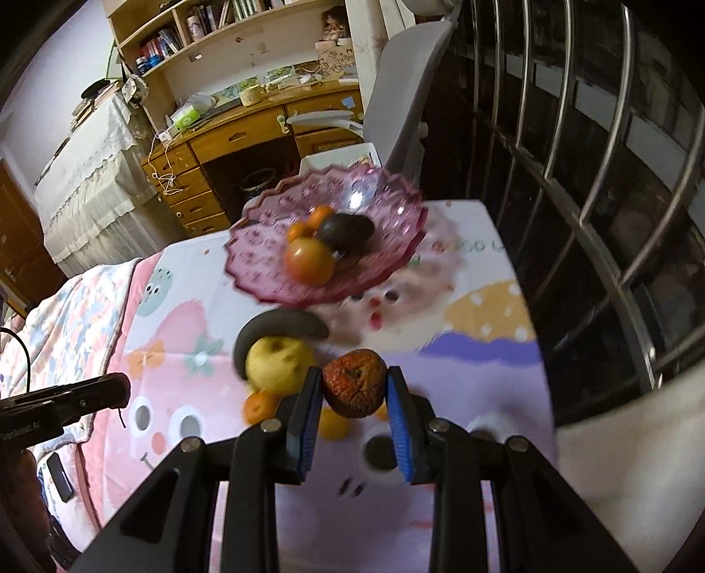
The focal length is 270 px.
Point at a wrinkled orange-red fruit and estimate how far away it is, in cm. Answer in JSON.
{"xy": [354, 388], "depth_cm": 10.7}
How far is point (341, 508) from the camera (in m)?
0.214
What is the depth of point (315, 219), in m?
0.380
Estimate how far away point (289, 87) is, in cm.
96.0
